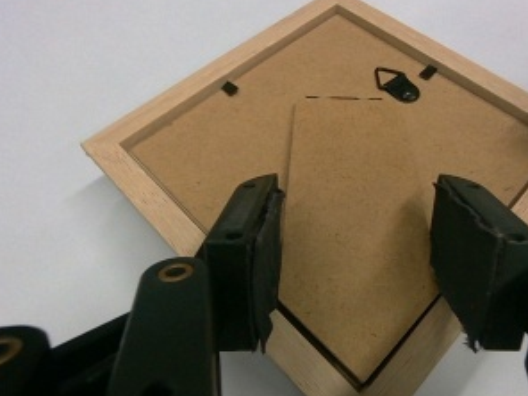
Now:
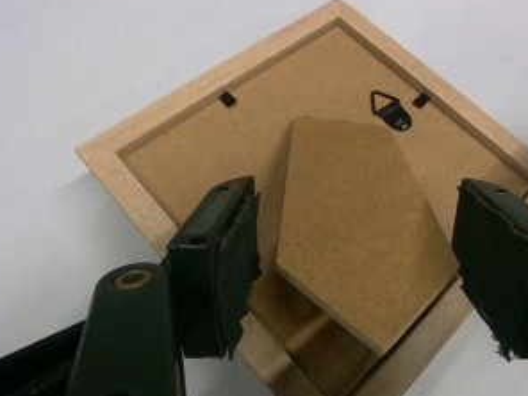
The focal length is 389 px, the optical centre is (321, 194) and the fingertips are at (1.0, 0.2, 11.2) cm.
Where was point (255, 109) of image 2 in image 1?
[258, 95]
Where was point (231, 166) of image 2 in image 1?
[234, 149]
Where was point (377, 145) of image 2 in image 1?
[383, 121]
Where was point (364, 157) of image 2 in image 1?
[371, 135]
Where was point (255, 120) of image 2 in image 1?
[258, 105]
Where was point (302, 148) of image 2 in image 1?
[305, 130]
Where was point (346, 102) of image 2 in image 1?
[350, 81]
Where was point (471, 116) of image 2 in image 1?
[483, 81]
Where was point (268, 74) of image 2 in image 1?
[269, 62]
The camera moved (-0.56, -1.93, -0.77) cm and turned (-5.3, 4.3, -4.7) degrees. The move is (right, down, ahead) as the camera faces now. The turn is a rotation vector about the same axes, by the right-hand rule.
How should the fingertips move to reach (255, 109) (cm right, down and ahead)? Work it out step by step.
In image 1: (258, 95)
Lens distortion: small
Without the rotation = (258, 95) rotated by (5.3, -4.3, 4.7) degrees = (236, 48)
Parallax in y = 48 - 109 = -61 px
Pixels from centre = 48 - 194 = -146 px
Depth = (focal length · move down - pixels from centre · move ahead) / parallax = (389 · (-1.93) - (-146) · (-0.77)) / (-61) = (-750.77 - 112.42) / (-61) = -863.19 / (-61) = 14.2 cm
Right of the camera = (x - centre x) · depth / focal length = (255 - 321) · 14.2 / 389 = -2.4 cm
Down from the camera = (y - centre y) · depth / focal length = (109 - 194) · 14.2 / 389 = -3.1 cm
Offset = (right, down, depth) - fingertips = (-2.4, -3.1, 14.2) - (1.0, 0.2, 11.2) = (-3.4, -3.3, 3.0) cm
Would closing now pinch that exact spot? no
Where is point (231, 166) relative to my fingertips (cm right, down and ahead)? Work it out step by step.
In image 1: (234, 149)
Lens distortion: small
Without the rotation = (234, 149) rotated by (5.3, -4.3, 4.7) degrees = (207, 102)
Parallax in y = 102 - 166 = -64 px
Pixels from centre = 102 - 194 = -92 px
Depth = (focal length · move down - pixels from centre · move ahead) / parallax = (389 · (-1.93) - (-92) · (-0.77)) / (-64) = (-750.77 - 70.84) / (-64) = -821.61 / (-64) = 12.8 cm
Right of the camera = (x - centre x) · depth / focal length = (231 - 321) · 12.8 / 389 = -3.0 cm
Down from the camera = (y - centre y) · depth / focal length = (166 - 194) · 12.8 / 389 = -0.9 cm
Offset = (right, down, depth) - fingertips = (-3.0, -0.9, 12.8) - (1.0, 0.2, 11.2) = (-4.0, -1.1, 1.6) cm
Would closing now pinch that exact spot? no
